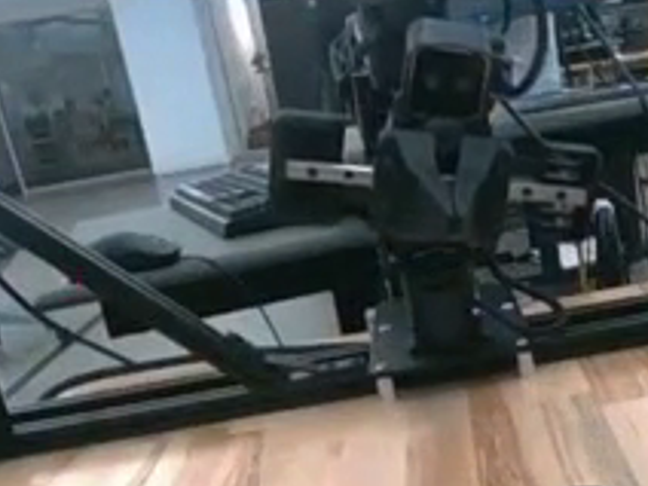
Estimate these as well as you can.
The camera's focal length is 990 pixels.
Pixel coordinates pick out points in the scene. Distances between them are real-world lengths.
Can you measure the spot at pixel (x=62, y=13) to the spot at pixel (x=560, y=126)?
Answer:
143.8 inches
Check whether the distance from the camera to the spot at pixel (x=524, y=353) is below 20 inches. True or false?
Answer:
False
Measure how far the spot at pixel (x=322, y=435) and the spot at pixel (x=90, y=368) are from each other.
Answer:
12.7 inches
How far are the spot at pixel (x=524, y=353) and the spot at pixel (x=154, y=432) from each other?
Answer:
11.4 inches
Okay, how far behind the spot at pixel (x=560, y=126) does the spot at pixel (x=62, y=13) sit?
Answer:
130.8 inches
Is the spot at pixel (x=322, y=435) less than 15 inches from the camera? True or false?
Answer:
False
